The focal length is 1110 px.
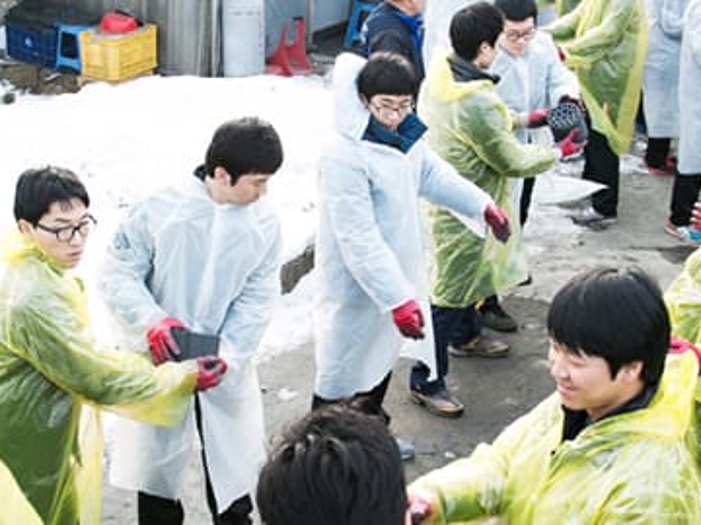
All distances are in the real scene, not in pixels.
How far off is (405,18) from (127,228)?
8.75 feet

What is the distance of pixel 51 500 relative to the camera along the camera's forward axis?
3216mm

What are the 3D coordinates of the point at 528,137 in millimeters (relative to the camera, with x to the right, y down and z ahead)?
(907, -640, 5651)

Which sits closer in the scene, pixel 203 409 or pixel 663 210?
pixel 203 409

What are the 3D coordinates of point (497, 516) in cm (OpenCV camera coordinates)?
(32, 55, 241)

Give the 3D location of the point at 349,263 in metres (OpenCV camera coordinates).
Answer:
(0.00, 0.00, 4.04)

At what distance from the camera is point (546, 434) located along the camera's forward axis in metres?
2.36

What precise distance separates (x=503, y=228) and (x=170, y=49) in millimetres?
4873

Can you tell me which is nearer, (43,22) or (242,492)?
(242,492)

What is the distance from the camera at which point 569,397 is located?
7.15ft

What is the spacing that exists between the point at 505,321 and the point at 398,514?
401cm

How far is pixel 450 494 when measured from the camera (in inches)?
92.8

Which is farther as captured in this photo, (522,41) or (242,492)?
(522,41)

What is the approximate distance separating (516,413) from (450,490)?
2681mm

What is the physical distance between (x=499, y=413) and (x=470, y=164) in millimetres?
1124

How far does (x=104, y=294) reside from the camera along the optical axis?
3.43 metres

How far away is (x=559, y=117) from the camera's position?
5302 millimetres

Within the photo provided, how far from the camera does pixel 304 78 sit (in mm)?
8893

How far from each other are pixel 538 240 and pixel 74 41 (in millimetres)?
4001

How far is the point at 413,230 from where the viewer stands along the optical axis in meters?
4.26

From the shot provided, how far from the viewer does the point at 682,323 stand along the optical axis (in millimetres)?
3077

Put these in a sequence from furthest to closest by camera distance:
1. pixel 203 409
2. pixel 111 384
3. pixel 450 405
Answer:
pixel 450 405 > pixel 203 409 > pixel 111 384

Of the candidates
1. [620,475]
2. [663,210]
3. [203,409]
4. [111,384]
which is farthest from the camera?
[663,210]
